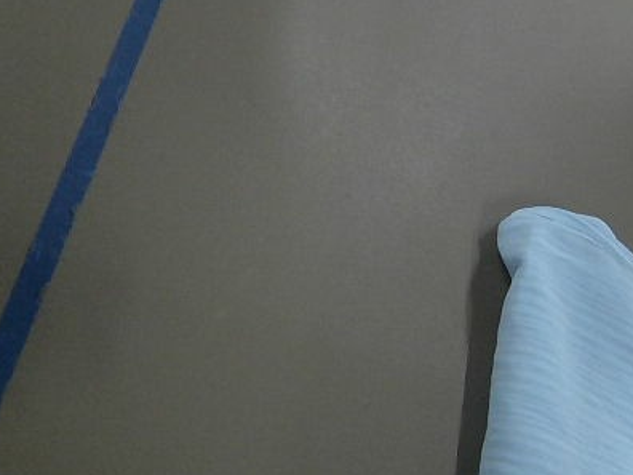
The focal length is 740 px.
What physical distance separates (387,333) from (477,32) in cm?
17.9

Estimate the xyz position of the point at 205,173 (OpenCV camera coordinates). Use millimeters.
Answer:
(-44, -26, 300)

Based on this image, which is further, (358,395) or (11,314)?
(358,395)

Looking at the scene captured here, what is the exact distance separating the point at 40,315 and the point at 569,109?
0.970ft

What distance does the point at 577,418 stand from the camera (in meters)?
0.340

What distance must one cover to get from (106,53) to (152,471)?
0.160 meters

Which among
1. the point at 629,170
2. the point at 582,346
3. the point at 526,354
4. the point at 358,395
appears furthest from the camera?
the point at 629,170

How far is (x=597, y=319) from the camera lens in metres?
0.368

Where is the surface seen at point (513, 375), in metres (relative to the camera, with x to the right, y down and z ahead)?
(0.088, 0.061, 0.326)

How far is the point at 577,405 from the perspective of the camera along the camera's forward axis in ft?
1.126

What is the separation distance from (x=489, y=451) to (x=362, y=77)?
179 mm

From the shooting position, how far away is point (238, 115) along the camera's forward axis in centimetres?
31.5

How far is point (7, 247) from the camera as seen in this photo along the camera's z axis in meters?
0.260

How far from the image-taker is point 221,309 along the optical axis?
28.5 centimetres

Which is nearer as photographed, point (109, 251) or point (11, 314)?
point (11, 314)

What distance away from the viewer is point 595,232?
1.219 ft

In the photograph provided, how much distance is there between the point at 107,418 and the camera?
0.840 ft

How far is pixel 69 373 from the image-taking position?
0.838 feet

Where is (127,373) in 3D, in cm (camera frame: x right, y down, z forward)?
(-6.6, 4.7, 26.3)

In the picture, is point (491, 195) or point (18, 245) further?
point (491, 195)

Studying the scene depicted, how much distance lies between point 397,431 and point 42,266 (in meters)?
0.150

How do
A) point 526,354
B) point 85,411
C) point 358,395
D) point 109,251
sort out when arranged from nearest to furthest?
point 85,411, point 109,251, point 358,395, point 526,354
